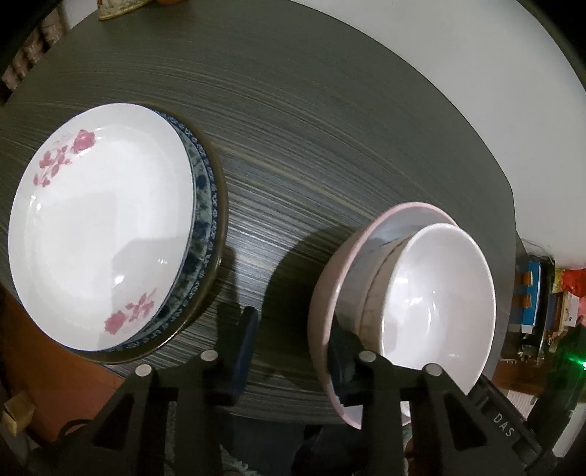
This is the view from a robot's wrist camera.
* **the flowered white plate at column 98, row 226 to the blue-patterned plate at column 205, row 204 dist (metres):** 0.087
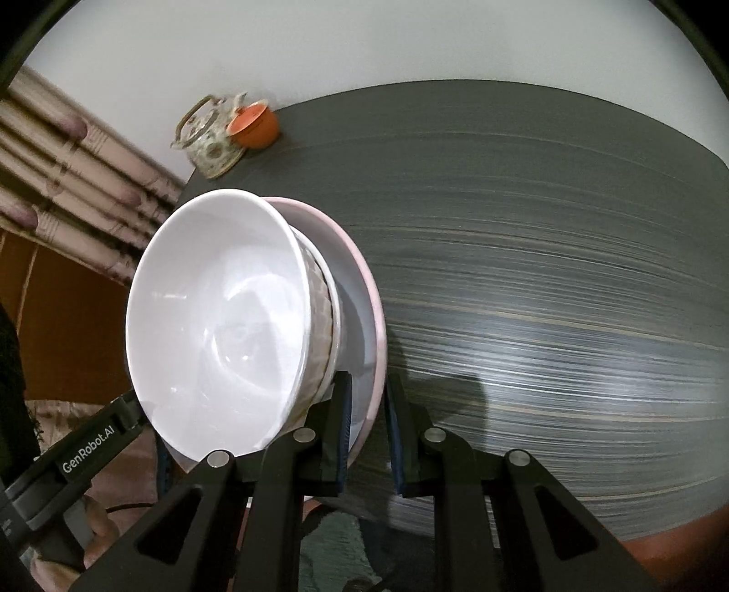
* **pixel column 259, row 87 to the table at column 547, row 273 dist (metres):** 0.590
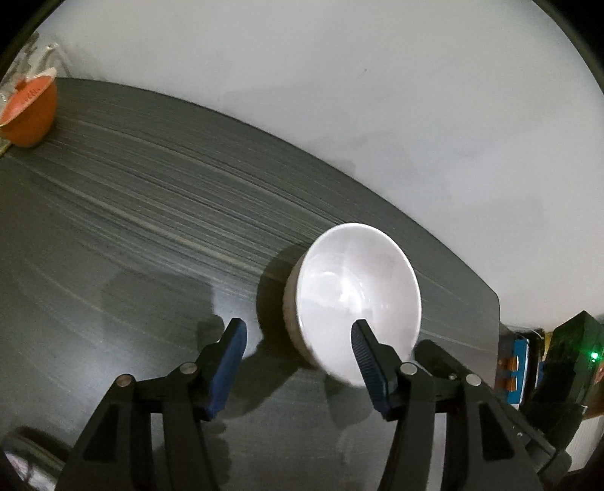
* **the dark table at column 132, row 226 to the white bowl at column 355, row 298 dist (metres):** 0.187
